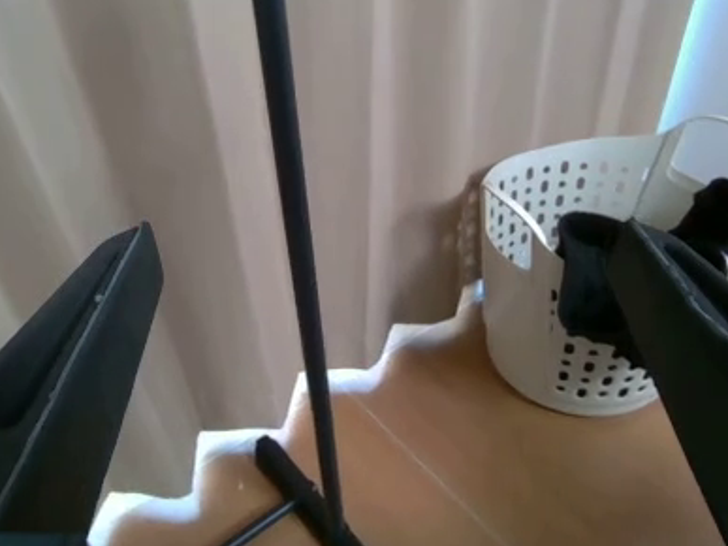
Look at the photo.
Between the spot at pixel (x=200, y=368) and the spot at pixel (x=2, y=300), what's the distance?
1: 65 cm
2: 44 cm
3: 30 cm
3
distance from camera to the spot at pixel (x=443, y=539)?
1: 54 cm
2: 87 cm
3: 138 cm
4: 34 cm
2
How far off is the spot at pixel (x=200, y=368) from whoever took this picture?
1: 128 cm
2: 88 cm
2
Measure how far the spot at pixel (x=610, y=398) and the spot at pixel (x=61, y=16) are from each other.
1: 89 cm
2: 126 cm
1
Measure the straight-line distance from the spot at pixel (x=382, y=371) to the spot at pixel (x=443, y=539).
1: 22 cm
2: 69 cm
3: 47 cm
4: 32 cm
4
